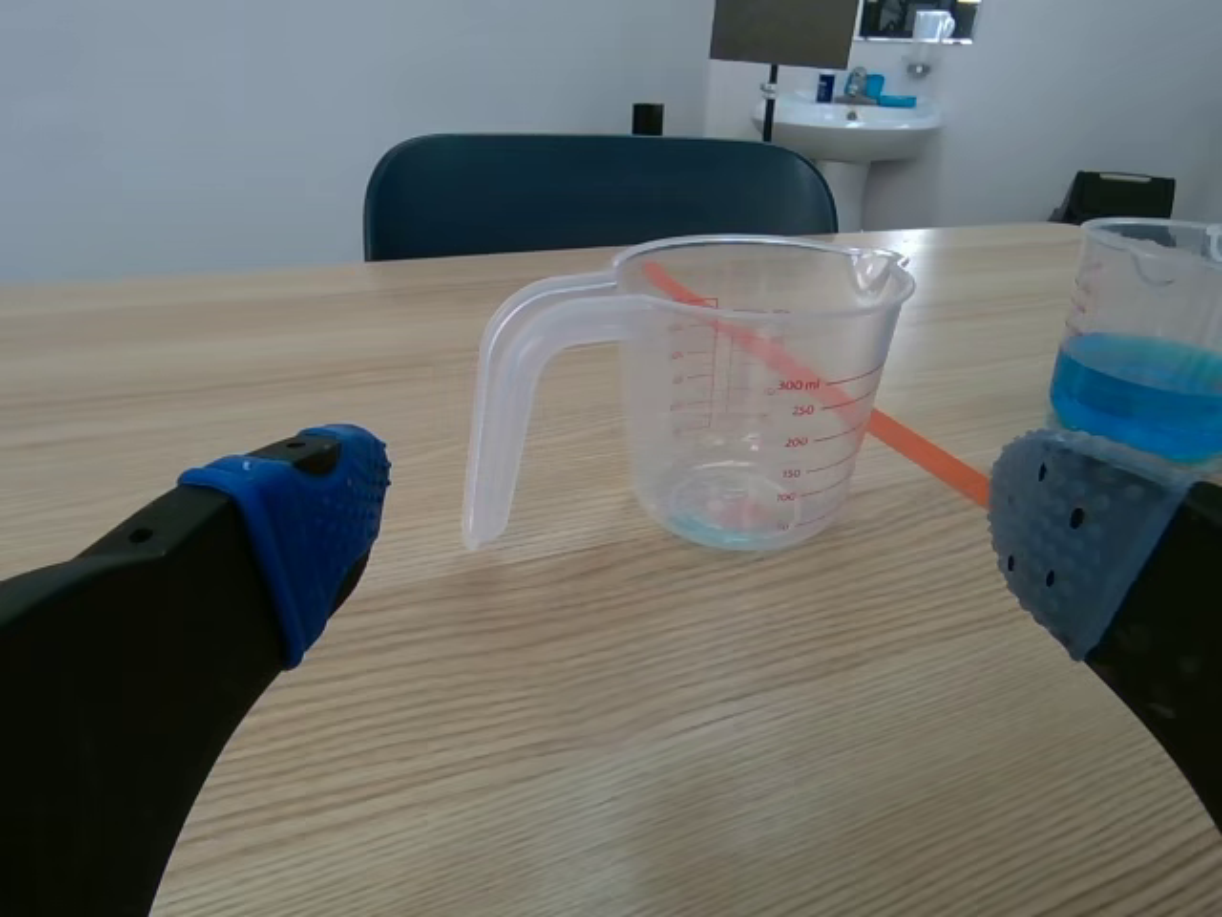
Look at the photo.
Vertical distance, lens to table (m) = 0.146
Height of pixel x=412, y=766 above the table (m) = 0.000
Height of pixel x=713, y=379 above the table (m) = 0.066
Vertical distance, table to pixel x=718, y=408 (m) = 0.057
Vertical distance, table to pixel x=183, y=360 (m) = 0.000
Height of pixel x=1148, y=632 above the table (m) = 0.092
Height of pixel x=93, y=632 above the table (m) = 0.100
